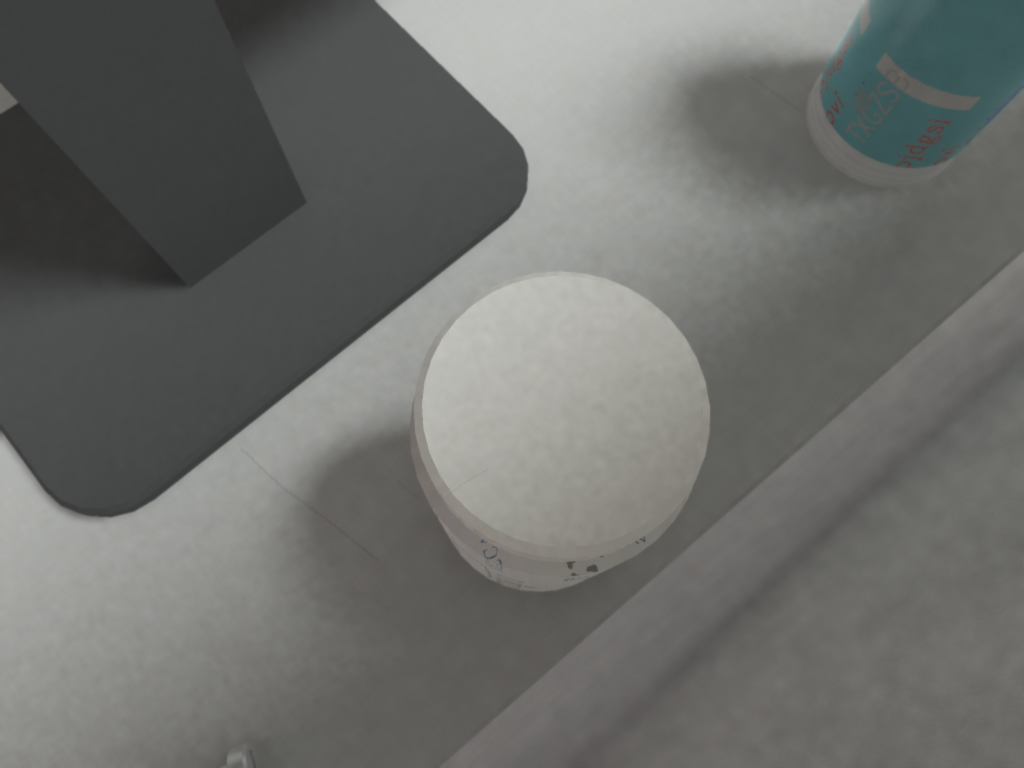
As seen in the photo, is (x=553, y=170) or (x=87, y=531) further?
(x=553, y=170)

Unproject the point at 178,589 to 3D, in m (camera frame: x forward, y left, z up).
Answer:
(0.270, 0.116, -0.072)

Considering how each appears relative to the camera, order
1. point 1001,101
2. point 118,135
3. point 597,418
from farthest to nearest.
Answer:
point 1001,101 → point 118,135 → point 597,418

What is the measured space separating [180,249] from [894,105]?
26.1 cm

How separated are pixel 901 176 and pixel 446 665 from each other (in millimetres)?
259

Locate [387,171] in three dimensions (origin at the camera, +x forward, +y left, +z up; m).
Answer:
(0.308, 0.050, 0.085)

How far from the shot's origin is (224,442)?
0.923ft

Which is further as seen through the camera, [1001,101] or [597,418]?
[1001,101]

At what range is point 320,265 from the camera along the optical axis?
296 millimetres

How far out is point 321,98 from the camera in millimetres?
317

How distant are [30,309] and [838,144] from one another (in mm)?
321

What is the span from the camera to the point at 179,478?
278 millimetres

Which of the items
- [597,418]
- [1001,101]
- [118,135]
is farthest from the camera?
[1001,101]

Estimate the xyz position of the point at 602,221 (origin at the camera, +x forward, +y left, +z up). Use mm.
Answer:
(314, -37, 66)

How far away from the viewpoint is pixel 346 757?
0.26 m

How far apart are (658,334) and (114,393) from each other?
0.680 feet

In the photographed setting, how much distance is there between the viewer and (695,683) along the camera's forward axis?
247mm

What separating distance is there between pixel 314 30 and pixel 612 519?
26.6cm

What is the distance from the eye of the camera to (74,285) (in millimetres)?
292

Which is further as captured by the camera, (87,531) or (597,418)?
(87,531)

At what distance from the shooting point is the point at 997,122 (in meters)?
0.33

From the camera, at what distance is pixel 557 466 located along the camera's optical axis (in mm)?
162

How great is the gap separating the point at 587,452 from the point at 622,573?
0.12 metres
